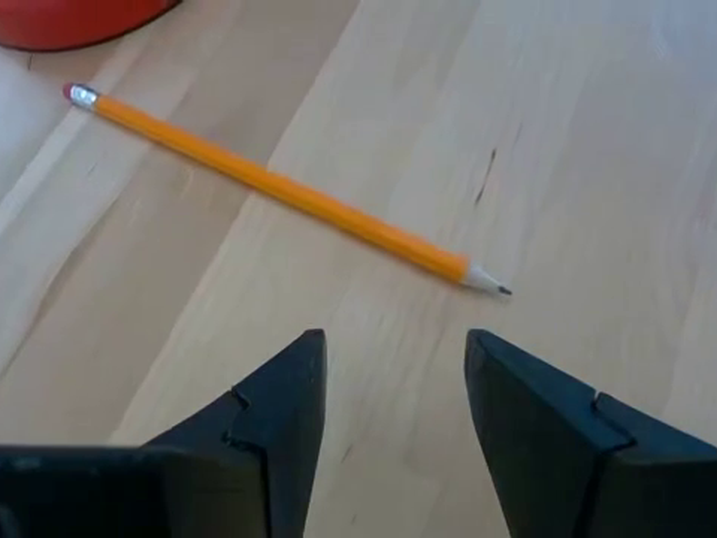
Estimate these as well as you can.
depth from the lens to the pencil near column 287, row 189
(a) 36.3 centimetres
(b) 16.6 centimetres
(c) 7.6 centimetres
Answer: (b)
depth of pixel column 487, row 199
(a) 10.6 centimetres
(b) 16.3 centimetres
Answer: (b)
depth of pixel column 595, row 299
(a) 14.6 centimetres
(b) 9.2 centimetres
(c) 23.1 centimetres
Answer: (a)
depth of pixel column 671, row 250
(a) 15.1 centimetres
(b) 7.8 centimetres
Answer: (a)
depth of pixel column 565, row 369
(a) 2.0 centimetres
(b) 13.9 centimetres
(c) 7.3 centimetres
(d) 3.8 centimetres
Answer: (b)
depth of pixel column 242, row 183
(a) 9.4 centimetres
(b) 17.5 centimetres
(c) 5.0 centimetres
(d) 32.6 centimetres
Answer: (b)
